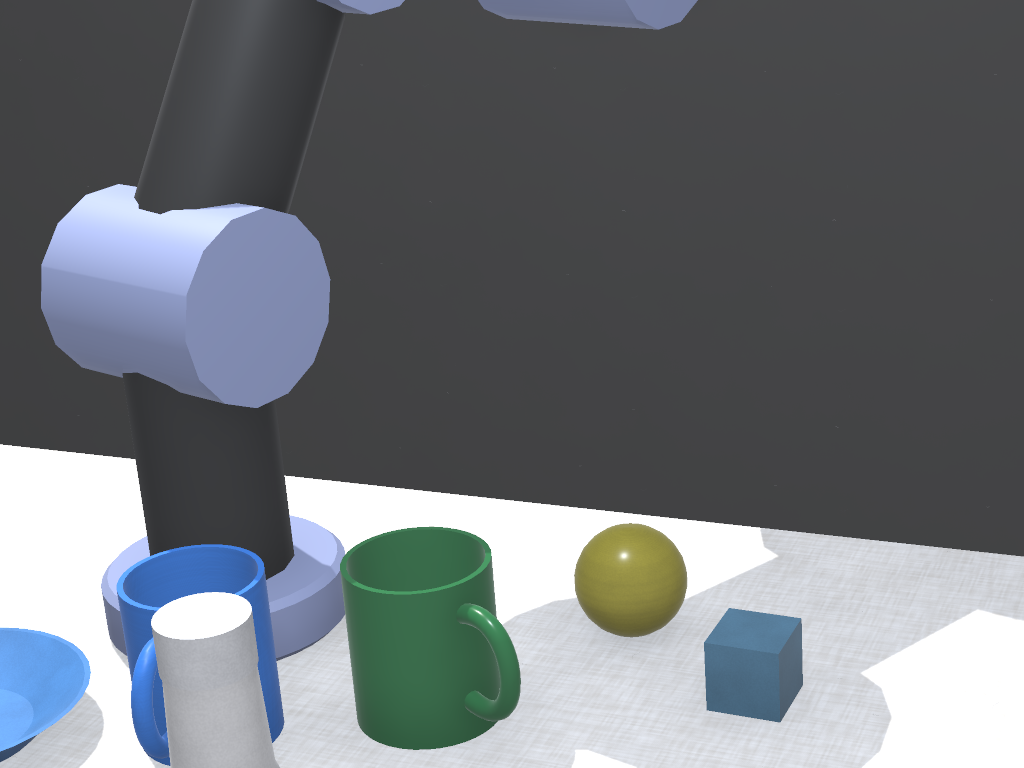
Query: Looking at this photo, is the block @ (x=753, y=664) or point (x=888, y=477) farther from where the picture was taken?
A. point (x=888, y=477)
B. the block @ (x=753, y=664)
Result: A
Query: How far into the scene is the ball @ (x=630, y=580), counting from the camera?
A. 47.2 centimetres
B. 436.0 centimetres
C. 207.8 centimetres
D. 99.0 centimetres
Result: D
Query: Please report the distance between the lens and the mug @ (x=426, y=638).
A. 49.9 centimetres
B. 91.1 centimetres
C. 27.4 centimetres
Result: B
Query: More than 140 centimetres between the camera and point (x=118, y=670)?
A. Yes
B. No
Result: B
